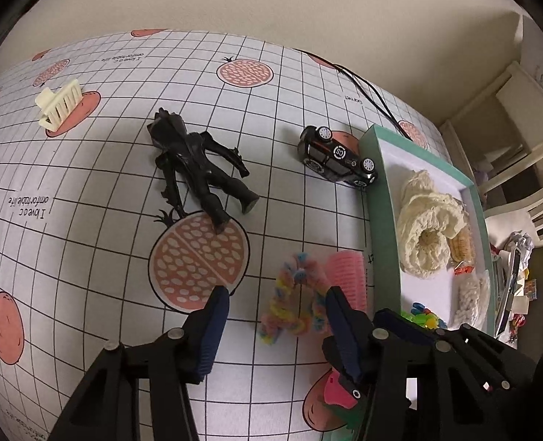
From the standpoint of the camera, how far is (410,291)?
6.81 inches

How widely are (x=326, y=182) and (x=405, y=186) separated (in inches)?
3.30

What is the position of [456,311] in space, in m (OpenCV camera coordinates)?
(0.221, 0.104, 0.183)

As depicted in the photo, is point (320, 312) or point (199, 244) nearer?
point (320, 312)

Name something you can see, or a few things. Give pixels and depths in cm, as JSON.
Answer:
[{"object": "tablecloth", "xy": [94, 202], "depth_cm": 12.7}, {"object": "pastel scrunchie", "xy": [295, 301], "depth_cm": 13.4}, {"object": "car", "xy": [339, 158], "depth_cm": 16.7}]

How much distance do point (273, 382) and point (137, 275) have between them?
0.113 meters

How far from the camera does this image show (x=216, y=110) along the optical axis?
0.186 meters

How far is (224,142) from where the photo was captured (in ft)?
0.574

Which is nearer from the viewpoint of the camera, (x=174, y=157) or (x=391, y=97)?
(x=174, y=157)

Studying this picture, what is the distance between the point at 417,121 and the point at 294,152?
29.4 centimetres

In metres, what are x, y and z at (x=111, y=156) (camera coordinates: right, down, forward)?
(-0.128, -0.054, 0.143)

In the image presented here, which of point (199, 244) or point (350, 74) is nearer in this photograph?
point (199, 244)

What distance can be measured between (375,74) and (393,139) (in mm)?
261

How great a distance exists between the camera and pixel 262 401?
11.3 cm

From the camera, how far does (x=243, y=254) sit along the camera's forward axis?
0.147m

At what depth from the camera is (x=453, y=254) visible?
0.200 m

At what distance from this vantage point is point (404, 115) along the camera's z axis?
0.300 meters

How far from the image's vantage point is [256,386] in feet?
0.381
